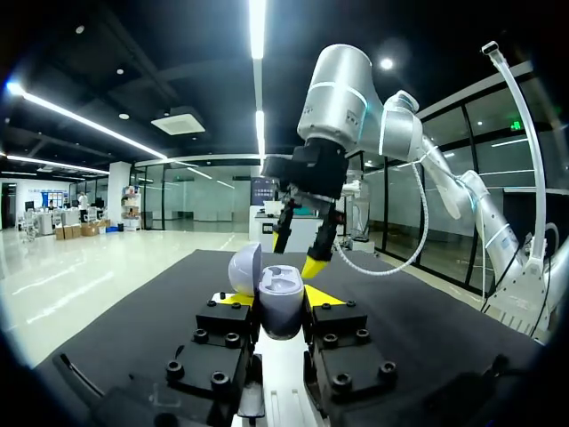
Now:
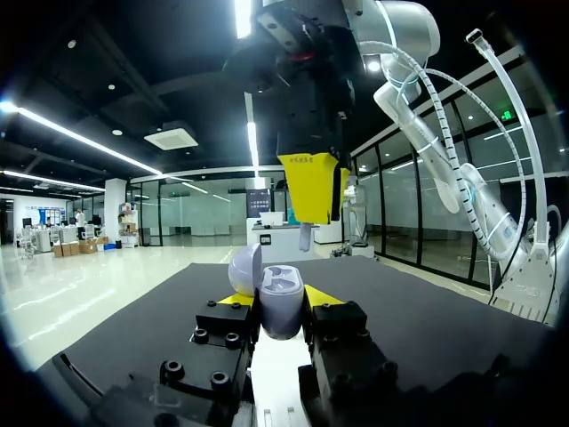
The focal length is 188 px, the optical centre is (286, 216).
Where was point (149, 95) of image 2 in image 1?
[158, 80]
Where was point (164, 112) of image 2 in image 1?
[172, 97]
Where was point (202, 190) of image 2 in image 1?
[206, 176]
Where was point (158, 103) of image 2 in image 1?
[167, 88]
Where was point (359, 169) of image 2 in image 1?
[365, 164]
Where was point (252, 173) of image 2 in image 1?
[258, 161]
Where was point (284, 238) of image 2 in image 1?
hidden
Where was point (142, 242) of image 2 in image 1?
[144, 225]
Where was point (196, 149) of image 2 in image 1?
[203, 134]
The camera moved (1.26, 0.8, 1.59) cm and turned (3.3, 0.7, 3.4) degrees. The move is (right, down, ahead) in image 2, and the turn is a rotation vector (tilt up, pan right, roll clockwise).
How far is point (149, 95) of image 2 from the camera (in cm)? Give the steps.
Same point in image 1: (158, 80)
Lens distortion: too large to triangulate
Estimated depth ≈ 187.2 cm
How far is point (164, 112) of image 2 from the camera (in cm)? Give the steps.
Same point in image 1: (172, 97)
Lens distortion: too large to triangulate
Estimated depth ≈ 241.9 cm
